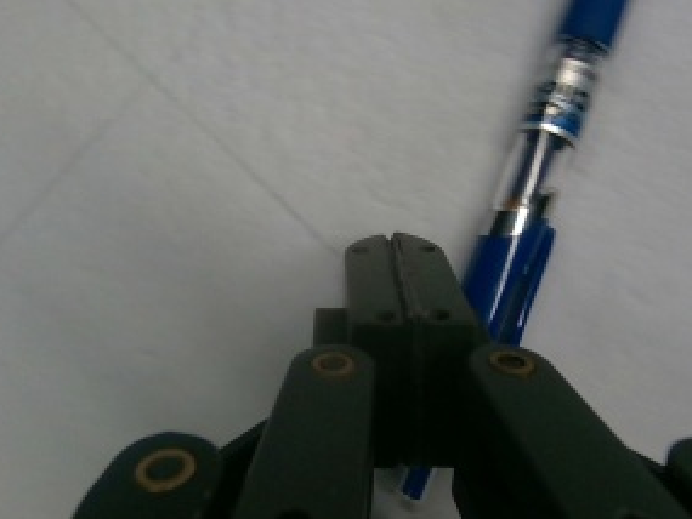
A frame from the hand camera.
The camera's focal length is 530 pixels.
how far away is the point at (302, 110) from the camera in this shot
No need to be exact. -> 5 inches
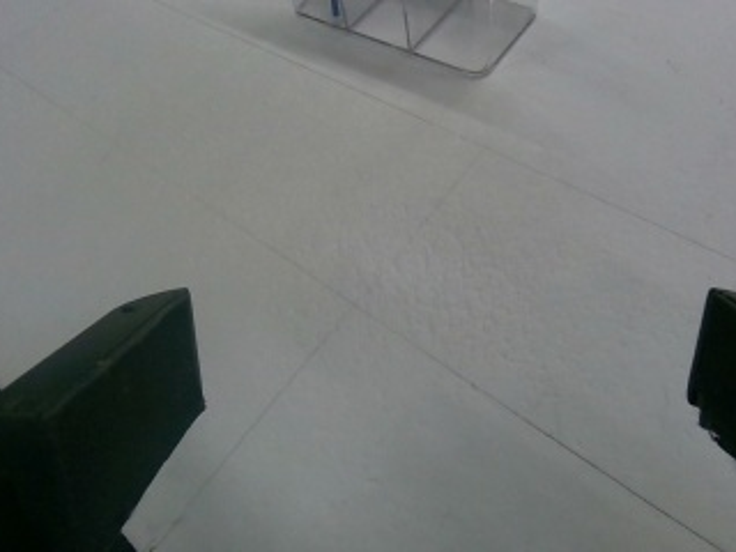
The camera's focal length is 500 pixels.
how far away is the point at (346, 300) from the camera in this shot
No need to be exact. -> 8 inches
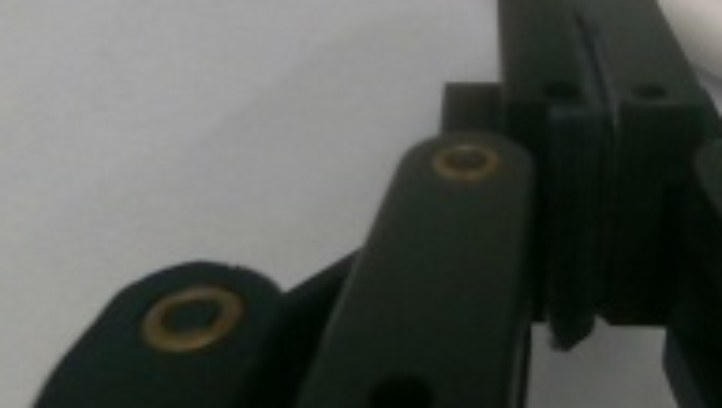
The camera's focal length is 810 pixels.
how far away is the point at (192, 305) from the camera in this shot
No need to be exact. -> 3 inches
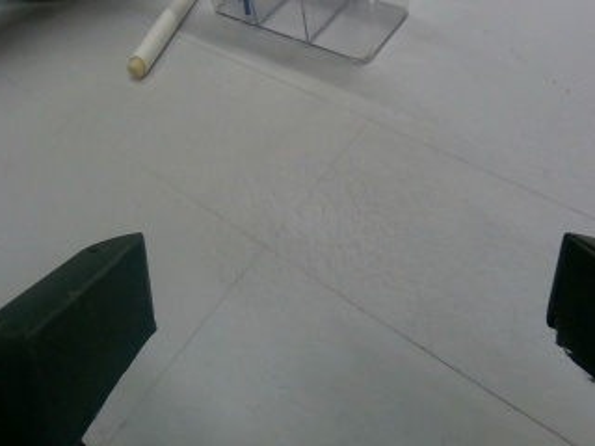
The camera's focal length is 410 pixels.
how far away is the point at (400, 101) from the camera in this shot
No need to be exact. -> 9 inches
